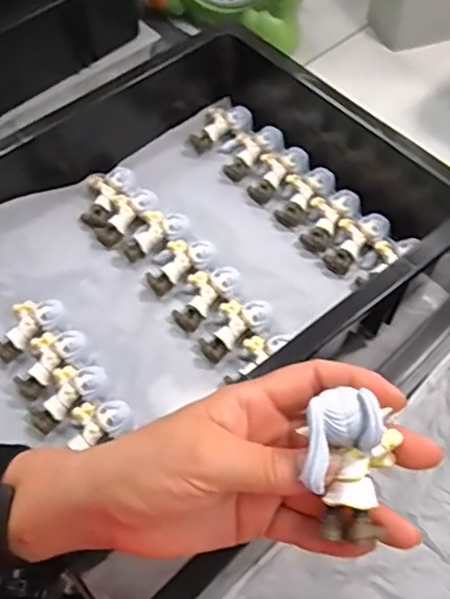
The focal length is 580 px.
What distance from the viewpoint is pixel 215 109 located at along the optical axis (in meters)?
0.588

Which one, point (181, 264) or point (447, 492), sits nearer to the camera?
point (447, 492)

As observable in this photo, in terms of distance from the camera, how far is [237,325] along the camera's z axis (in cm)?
45.1

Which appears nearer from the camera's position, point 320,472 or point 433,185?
point 320,472

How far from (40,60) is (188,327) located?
37.1 cm

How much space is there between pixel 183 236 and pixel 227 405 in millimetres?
280

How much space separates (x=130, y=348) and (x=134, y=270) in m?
0.076

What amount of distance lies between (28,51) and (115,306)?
0.314 metres

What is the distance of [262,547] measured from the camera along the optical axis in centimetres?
35.9

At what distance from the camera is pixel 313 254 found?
51.0 centimetres

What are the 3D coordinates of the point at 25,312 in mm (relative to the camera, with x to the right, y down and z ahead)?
(-162, 11, 471)

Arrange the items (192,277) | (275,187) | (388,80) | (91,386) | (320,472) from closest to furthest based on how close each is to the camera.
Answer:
(320,472) → (91,386) → (192,277) → (275,187) → (388,80)

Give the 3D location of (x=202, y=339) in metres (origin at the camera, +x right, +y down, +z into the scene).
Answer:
(-0.018, 0.033, 0.463)

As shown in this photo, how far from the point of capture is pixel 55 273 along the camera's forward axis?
1.688 feet

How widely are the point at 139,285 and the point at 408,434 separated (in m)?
0.310

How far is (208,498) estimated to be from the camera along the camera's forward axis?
0.228 metres

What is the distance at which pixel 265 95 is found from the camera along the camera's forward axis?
1.940ft

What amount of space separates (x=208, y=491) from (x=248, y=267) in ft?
0.951

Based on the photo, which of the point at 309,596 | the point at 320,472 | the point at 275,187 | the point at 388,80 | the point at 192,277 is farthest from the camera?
the point at 388,80

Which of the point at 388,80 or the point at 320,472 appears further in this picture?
the point at 388,80

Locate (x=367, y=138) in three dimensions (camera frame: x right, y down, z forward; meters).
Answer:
(0.136, -0.153, 0.562)

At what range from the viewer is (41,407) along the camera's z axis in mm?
434

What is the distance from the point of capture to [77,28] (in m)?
0.644
